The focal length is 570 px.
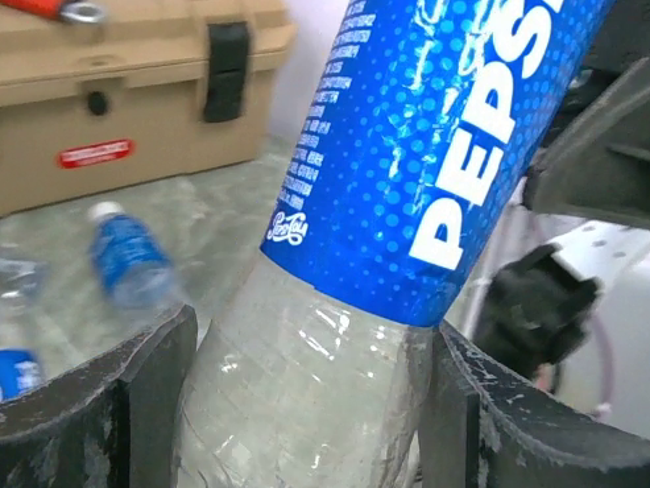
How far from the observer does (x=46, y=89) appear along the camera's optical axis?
0.499 m

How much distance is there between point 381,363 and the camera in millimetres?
105

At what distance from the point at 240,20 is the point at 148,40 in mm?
96

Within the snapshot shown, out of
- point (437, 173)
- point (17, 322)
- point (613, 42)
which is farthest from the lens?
point (17, 322)

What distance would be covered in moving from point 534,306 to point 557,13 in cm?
40.7

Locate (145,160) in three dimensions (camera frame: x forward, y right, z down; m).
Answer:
(0.645, -0.202, -0.094)

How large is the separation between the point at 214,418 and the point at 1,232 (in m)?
0.571

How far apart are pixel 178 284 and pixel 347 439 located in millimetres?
496

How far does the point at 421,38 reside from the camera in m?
0.094

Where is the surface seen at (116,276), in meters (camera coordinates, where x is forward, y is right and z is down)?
(0.512, -0.187, 0.029)

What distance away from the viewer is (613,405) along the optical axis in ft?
1.882

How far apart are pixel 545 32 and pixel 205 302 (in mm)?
510

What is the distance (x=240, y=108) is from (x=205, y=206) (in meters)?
0.121

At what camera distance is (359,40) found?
10.0 centimetres

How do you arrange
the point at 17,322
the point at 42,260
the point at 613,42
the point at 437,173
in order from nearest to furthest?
the point at 437,173, the point at 613,42, the point at 17,322, the point at 42,260

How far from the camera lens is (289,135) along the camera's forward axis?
2.801ft

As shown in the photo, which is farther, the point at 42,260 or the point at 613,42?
the point at 42,260

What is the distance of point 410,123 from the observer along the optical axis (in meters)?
0.095

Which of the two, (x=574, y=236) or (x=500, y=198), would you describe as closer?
(x=500, y=198)

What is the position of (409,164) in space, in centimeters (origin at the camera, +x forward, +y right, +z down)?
(9.5, 1.4, -1.3)

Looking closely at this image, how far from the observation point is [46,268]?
1.850 ft

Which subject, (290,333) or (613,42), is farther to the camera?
(613,42)

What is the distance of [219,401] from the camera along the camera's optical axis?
109mm
